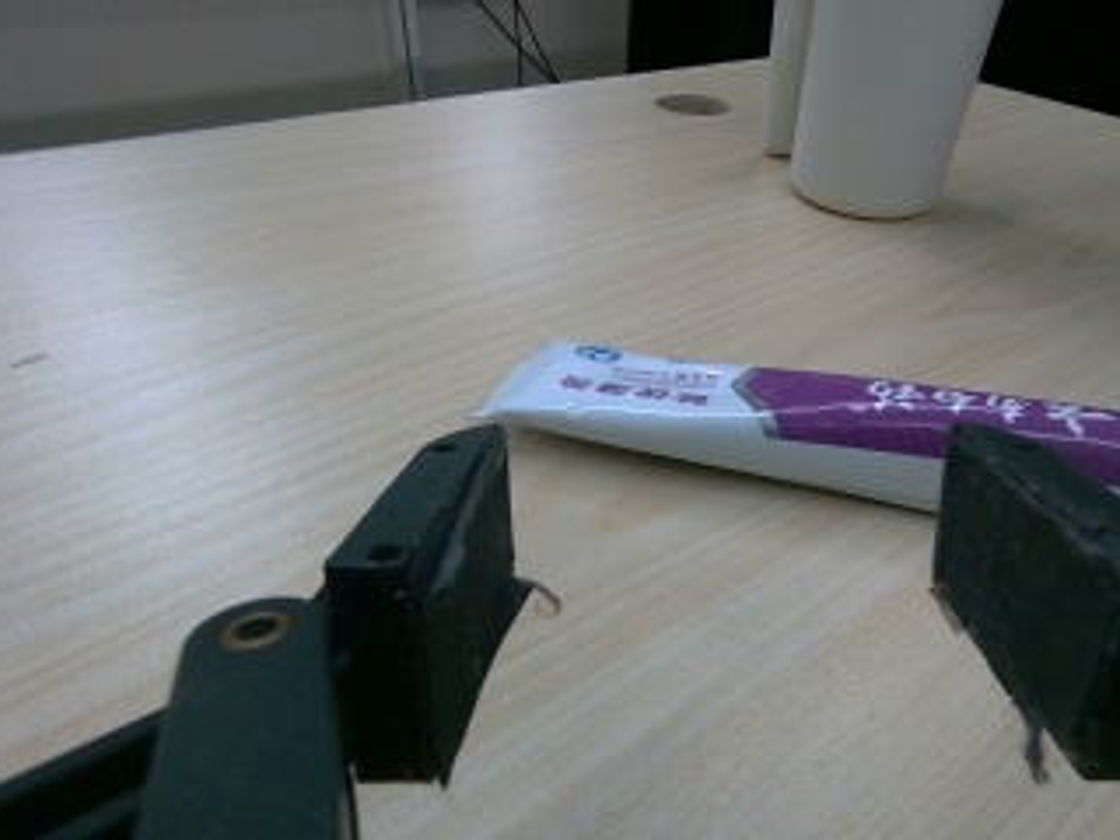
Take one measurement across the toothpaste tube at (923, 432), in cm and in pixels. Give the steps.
Actual size ≈ 2.8 cm
Edge pixels: (912, 504), (931, 386)
Size in the image = √((931 − 912)² + (504 − 386)²) = 120 px
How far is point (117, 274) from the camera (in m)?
0.258
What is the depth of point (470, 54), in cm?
154.9
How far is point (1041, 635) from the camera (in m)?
0.081
